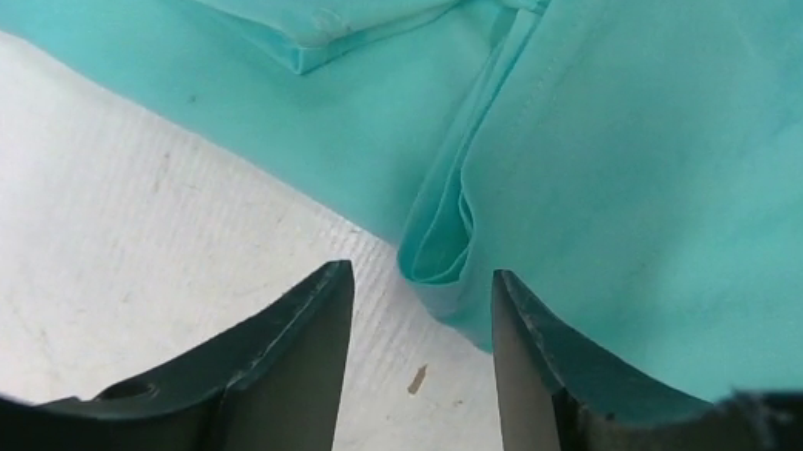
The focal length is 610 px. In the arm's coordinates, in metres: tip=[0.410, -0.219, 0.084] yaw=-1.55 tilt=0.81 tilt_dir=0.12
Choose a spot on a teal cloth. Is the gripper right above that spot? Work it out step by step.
Teal cloth: at (621, 70)
Where the gripper would land: (445, 247)
Gap right in the picture ≈ 0.058 m
Gap up in the picture ≈ 0.060 m
Picture right, in the arm's axes = (cos(yaw), sin(yaw)) = (cos(-1.55), sin(-1.55)) = (0.021, -1.000)
Picture up, in the arm's axes = (-sin(yaw), cos(yaw)) = (1.000, 0.021)
Move = gap right × picture right + gap up × picture up = 0.058 × (0.021, -1.000) + 0.060 × (1.000, 0.021) = (0.061, -0.057) m
Target = tip + move = (0.410, -0.219) + (0.061, -0.057) = (0.471, -0.276) m
Distance to move = √(0.061² + (-0.057)²) = 0.083 m
Lined up (within 0.02 m)? 0.083 ≥ 0.02, so no
